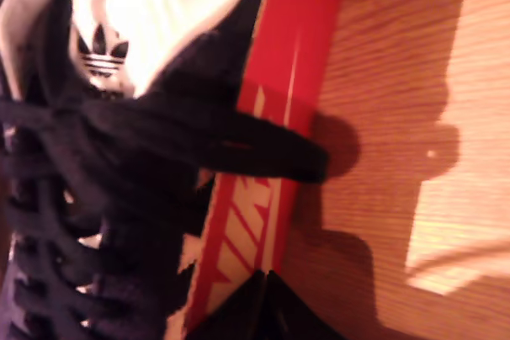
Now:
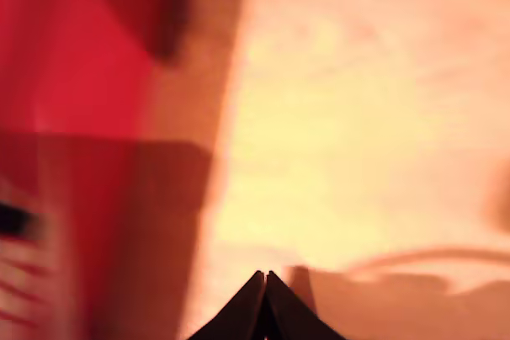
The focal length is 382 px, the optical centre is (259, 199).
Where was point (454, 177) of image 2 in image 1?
out of view
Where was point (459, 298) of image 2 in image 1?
out of view
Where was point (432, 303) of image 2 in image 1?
out of view
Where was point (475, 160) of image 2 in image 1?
out of view
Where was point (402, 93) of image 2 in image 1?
out of view
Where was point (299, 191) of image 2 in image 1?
out of view
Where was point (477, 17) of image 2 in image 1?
out of view
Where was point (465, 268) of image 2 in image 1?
out of view
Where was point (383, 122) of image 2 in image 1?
out of view
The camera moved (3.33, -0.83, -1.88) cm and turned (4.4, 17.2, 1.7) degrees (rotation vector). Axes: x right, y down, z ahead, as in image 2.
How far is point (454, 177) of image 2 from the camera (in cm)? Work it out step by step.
In image 1: out of view, so can't triangulate
Estimated depth ≈ 13.9 cm
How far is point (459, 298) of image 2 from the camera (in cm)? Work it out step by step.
In image 1: out of view, so can't triangulate
Estimated depth ≈ 12.8 cm
